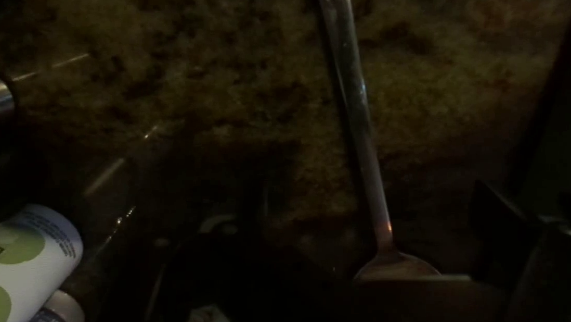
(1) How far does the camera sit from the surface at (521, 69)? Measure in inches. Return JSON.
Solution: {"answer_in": 6.9}
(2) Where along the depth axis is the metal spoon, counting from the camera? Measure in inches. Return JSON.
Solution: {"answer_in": 7.2}
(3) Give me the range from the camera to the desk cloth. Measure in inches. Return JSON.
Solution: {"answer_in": null}
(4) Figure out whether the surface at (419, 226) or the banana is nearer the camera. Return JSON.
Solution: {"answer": null}
